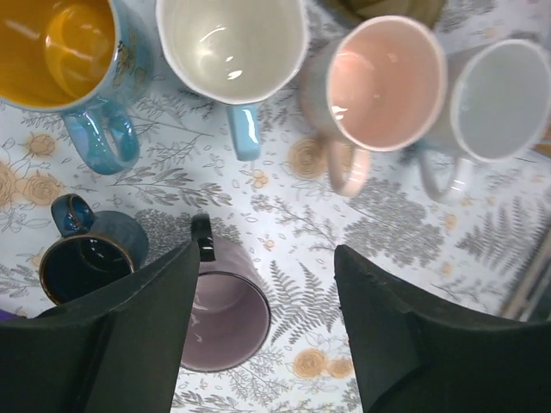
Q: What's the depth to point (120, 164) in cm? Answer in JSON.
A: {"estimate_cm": 21.3}
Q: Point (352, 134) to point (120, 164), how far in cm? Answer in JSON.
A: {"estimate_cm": 20.2}
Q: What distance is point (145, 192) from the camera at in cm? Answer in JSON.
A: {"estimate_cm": 30.6}
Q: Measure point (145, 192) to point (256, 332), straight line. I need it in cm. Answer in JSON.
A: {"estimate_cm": 15.8}
